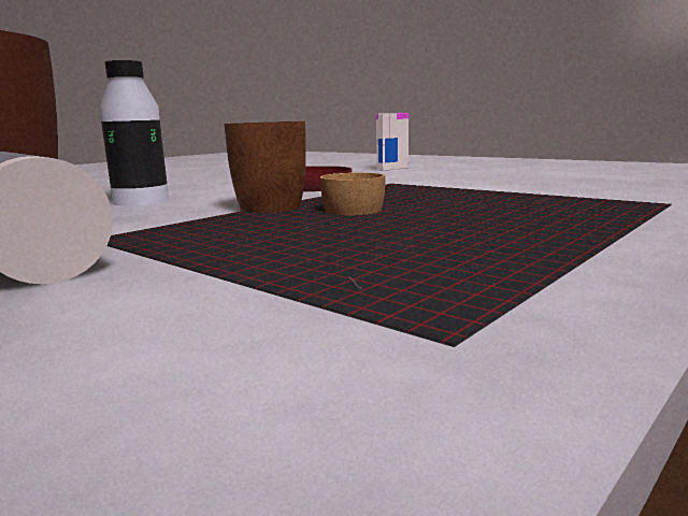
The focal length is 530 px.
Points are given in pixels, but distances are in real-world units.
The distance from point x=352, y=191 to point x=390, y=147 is 13.2 in.
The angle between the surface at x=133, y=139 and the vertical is 0°.
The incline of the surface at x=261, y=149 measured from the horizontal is 88°.
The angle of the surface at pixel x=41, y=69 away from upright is 2°.
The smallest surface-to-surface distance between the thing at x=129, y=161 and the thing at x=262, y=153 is 3.4 in.
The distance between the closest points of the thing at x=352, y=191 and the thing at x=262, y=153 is 0.7 in.
